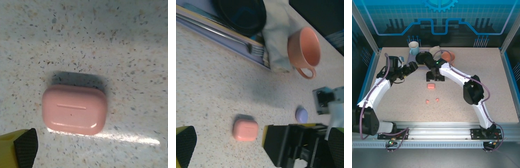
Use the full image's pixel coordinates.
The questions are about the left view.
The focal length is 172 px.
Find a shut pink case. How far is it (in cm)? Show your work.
Location: (74, 109)
Edges: (42, 106), (106, 113)
Size in pixels = sqrt((106 - 42)^2 + (113 - 106)^2) = 64 px
Real size ≈ 5.8 cm
Distance from the camera = focal length * real size / size in pixels = 172 * 5.8 / 64 = 15.6 cm
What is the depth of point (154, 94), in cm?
16.0
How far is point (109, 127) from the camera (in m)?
0.171
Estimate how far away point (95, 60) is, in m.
0.159
